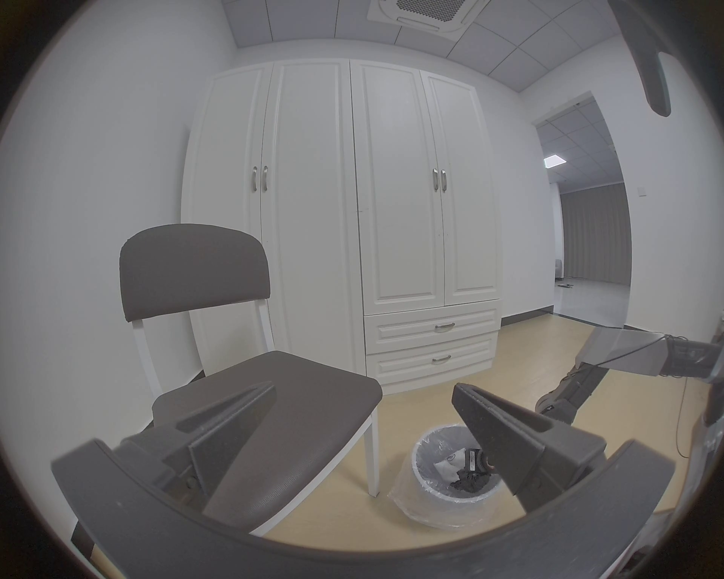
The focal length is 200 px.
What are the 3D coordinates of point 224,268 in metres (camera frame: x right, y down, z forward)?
(-0.348, -0.057, 0.433)

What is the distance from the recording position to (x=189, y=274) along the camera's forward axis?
354mm

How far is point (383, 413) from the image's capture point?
2.662ft

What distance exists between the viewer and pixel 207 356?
741 mm

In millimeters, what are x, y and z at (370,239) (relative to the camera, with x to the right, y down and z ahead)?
(39, -213, 802)

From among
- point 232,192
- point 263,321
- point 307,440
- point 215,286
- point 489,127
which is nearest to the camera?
point 307,440

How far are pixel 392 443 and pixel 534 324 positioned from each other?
1.966 m

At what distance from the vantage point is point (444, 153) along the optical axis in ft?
2.609

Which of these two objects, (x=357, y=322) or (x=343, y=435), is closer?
(x=343, y=435)

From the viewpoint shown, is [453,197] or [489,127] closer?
[453,197]

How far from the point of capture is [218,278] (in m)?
0.418

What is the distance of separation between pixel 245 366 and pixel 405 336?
0.671m

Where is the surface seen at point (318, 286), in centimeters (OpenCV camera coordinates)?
(-17.7, -1.5, 79.3)

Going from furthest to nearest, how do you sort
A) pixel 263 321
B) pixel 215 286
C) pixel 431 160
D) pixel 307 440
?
pixel 431 160 > pixel 263 321 > pixel 215 286 > pixel 307 440

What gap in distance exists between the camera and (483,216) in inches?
34.52

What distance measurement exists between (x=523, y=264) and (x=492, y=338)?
1231 mm

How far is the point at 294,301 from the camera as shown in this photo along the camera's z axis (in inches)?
30.94

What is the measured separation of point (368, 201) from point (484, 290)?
74.6 cm

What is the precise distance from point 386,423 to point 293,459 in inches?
26.87

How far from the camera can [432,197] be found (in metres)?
0.819

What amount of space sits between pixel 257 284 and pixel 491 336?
46.60 inches

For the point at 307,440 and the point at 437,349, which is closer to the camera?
the point at 307,440

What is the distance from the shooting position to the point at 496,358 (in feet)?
3.720
